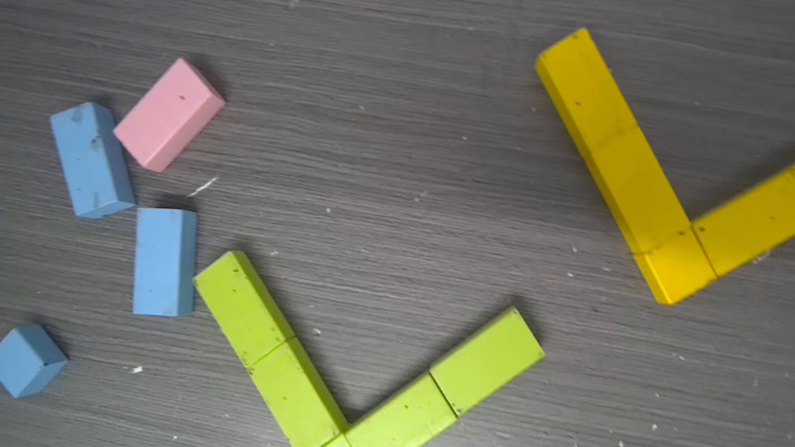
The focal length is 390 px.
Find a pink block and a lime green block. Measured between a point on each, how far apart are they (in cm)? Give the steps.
Pink block: at (180, 102), depth ≈ 23.4 cm
Lime green block: at (500, 350), depth ≈ 22.1 cm
Gap in the image plane ≈ 23.4 cm
Depth gap = 23.4 − 22.1 = 1.3 cm
Total distance = √(gap in the image plane² + depth gap²) = √(23.4² + 1.3²) = 23.4 cm
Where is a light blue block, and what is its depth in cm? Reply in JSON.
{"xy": [92, 155], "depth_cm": 23.8}
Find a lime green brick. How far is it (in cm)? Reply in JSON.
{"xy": [416, 415], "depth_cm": 22.3}
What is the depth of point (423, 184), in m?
0.240
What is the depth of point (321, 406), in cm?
22.7
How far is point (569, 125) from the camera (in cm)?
22.7
